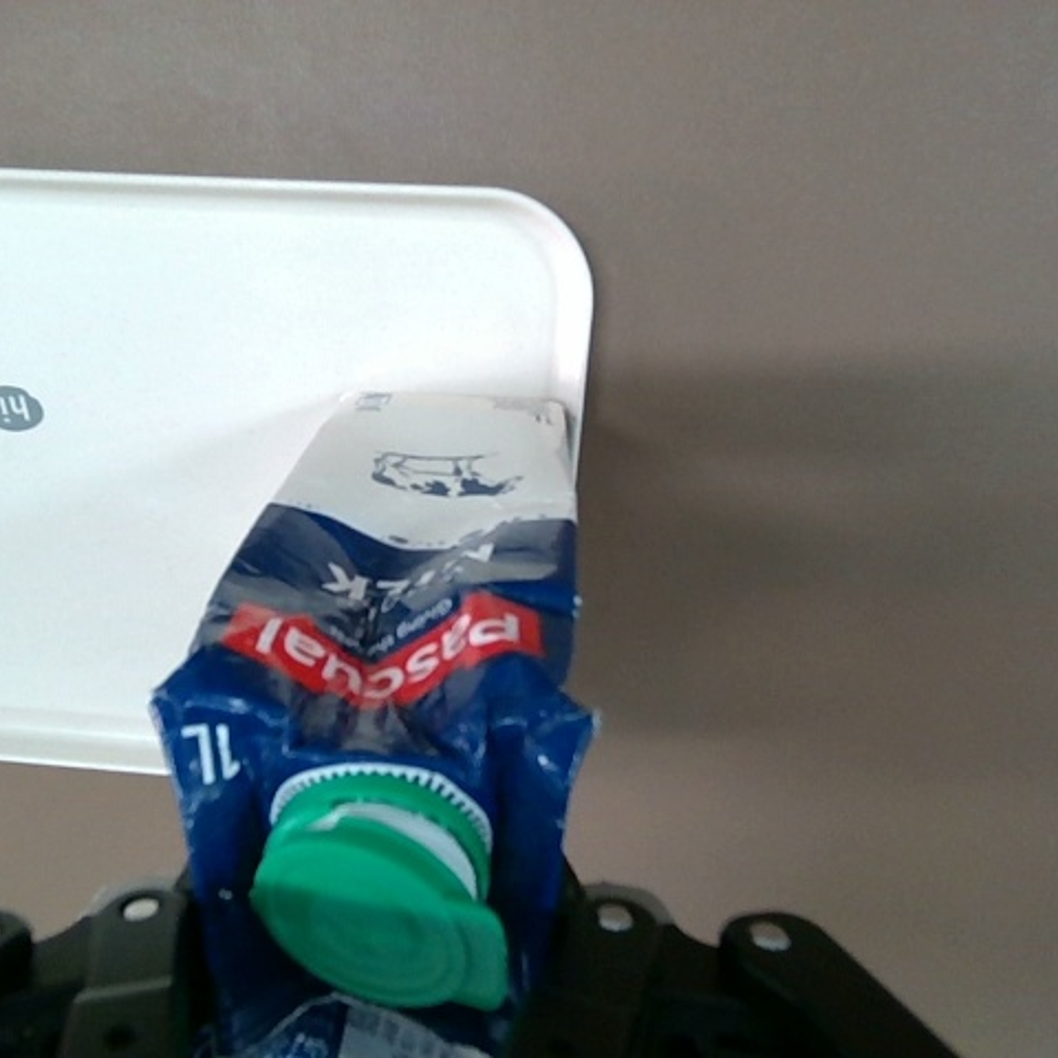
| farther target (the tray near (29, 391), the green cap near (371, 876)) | tray |
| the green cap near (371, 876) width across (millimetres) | 29 |
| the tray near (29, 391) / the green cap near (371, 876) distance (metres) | 0.251 |
